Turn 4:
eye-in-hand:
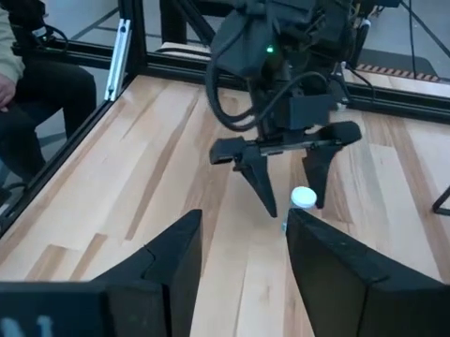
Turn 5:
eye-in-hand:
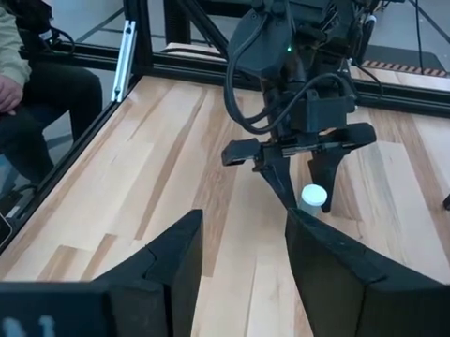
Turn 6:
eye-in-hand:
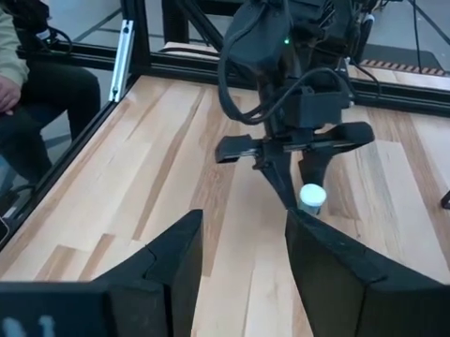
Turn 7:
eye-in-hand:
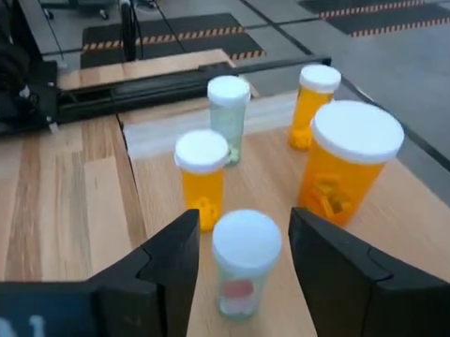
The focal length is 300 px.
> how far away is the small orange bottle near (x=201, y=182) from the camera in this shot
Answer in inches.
Maybe 6.1 inches.
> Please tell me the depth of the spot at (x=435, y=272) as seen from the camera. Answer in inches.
Estimated at 6.8 inches.
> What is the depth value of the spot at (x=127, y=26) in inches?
Depth: 47.2 inches.
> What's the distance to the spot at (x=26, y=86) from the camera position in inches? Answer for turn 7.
Looks like 18.5 inches.
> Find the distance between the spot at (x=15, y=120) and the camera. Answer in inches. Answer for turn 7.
18.0 inches from the camera.
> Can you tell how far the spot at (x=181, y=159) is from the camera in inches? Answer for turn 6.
17.8 inches from the camera.
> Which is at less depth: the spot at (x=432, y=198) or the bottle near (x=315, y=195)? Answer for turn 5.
The nearer one is the bottle near (x=315, y=195).
